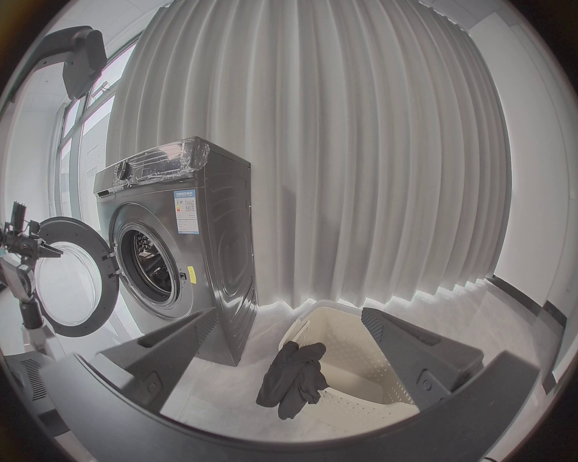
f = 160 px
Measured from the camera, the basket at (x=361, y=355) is 43.9 cm away.
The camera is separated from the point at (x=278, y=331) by 73.6 cm.
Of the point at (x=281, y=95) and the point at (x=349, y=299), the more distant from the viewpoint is the point at (x=349, y=299).
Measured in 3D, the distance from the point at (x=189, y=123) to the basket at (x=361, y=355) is 134.8 cm.
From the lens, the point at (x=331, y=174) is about 71.8 cm away.
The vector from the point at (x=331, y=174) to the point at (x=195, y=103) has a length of 87.0 cm.
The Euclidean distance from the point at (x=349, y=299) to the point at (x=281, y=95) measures 119.6 cm.
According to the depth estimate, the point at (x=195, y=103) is 65.2 cm from the camera.
